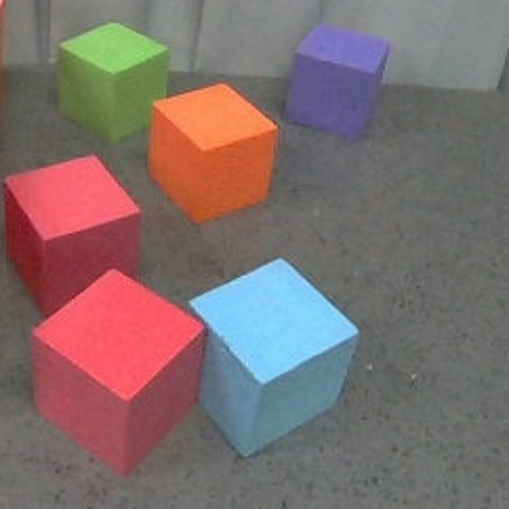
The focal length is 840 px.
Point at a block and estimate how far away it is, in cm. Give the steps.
Pixel: (120, 352)
Edge pixels: (52, 314), (181, 416)
Apparent span = sqrt((181 - 52)**2 + (416 - 314)**2) = 164 px
Physical span ~ 8.3 cm
Distance from the camera = focal length * physical span / apparent span = 840 * 8.3 / 164 = 42.5 cm
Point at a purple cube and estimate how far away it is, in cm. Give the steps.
Pixel: (339, 64)
Edge pixels: (322, 131), (347, 29)
Apparent span = sqrt((347 - 322)**2 + (131 - 29)**2) = 105 px
Physical span ~ 8.3 cm
Distance from the camera = focal length * physical span / apparent span = 840 * 8.3 / 105 = 66.4 cm
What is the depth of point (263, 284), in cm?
43.1
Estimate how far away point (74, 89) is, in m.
0.646
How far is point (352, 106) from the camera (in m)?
0.642
